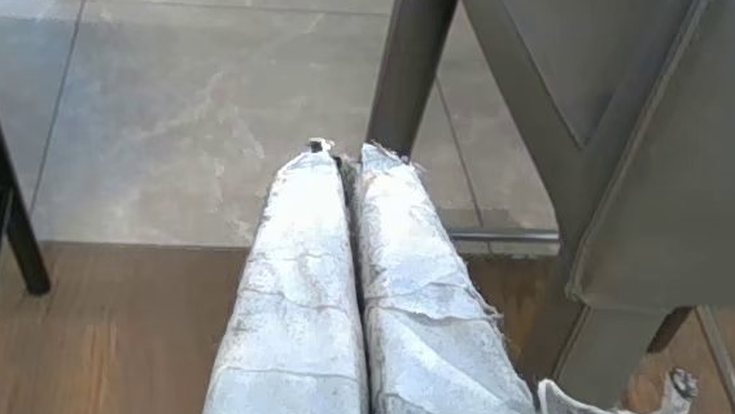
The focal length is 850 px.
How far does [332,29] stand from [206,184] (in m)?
0.473

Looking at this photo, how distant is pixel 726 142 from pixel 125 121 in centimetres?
104.0

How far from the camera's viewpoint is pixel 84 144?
116.3 centimetres

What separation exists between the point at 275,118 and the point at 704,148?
3.339ft

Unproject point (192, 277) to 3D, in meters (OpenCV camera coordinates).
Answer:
(-0.215, 0.086, 1.017)

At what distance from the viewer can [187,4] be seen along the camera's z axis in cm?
147.8

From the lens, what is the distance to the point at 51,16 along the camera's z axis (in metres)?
1.386

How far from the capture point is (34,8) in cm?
139.9

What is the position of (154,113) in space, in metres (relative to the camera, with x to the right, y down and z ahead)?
(-0.320, -0.140, 1.242)

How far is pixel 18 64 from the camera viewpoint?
127.6 cm

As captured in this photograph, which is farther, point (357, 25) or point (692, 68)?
point (357, 25)

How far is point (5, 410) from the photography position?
84.0cm

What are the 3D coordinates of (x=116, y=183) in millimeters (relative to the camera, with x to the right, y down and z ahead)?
(-342, -32, 1115)

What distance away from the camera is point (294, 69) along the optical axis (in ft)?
4.522

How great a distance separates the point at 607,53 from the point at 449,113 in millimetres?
952

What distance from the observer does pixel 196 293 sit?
0.997 m

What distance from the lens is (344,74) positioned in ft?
4.570

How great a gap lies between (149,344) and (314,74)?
60.1cm

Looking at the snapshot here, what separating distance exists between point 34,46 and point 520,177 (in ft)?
2.595
